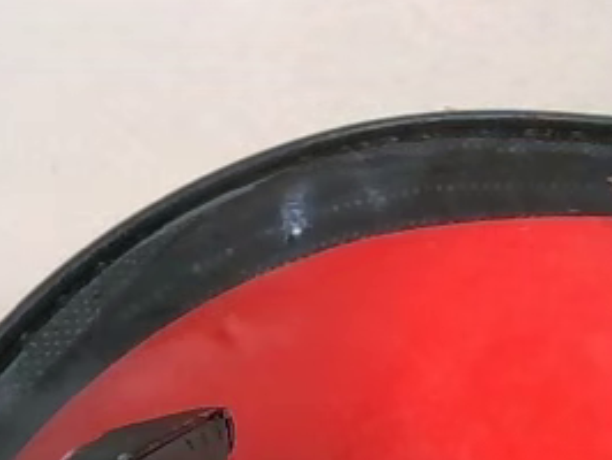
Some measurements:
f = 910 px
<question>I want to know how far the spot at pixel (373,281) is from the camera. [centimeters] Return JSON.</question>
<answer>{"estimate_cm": 12.2}</answer>
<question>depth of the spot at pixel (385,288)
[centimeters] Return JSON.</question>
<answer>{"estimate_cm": 12.1}</answer>
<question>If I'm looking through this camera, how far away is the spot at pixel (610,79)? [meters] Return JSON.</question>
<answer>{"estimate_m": 0.174}</answer>
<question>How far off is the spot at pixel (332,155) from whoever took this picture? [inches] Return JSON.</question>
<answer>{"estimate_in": 5.3}</answer>
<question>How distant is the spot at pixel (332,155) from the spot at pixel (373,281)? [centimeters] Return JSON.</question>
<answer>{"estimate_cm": 2.3}</answer>
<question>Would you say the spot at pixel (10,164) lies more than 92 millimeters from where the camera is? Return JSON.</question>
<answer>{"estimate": true}</answer>
